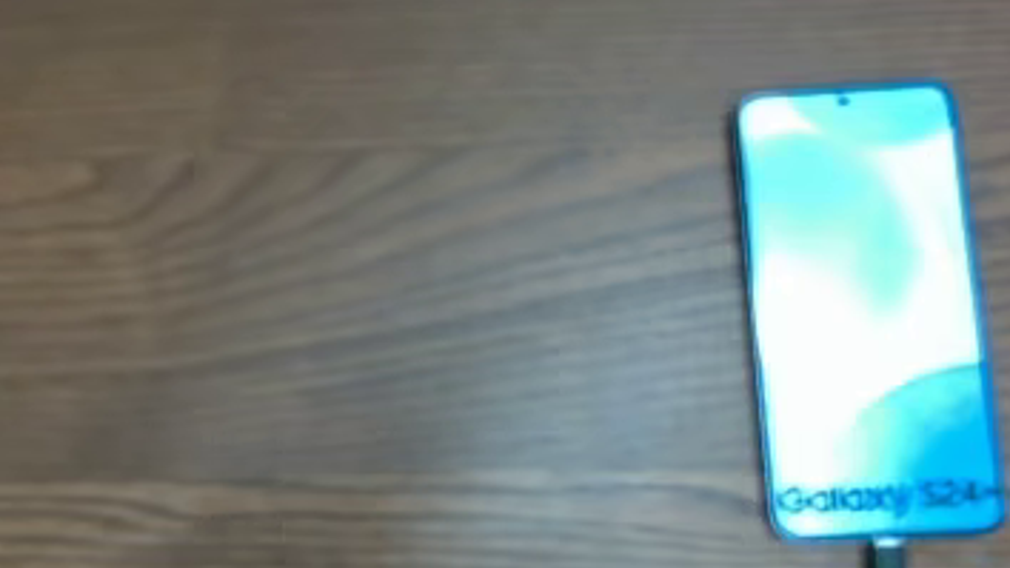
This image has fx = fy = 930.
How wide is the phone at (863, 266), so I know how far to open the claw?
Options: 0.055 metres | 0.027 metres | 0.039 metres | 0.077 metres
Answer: 0.077 metres
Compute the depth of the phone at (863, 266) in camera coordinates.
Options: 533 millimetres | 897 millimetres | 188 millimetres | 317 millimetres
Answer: 317 millimetres
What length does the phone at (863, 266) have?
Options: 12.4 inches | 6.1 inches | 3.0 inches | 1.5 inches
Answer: 6.1 inches
